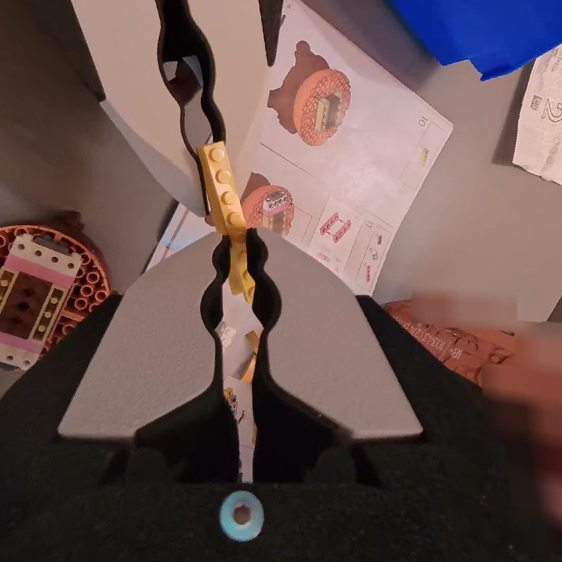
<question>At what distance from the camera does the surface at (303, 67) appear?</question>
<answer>25.8 centimetres</answer>
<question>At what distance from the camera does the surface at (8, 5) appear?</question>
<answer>18.6 centimetres</answer>
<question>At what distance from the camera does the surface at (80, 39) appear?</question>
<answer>10.8 centimetres</answer>
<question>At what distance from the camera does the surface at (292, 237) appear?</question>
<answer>28.2 centimetres</answer>
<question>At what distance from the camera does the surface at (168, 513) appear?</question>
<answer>5.0 centimetres</answer>
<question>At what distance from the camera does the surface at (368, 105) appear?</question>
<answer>28.5 centimetres</answer>
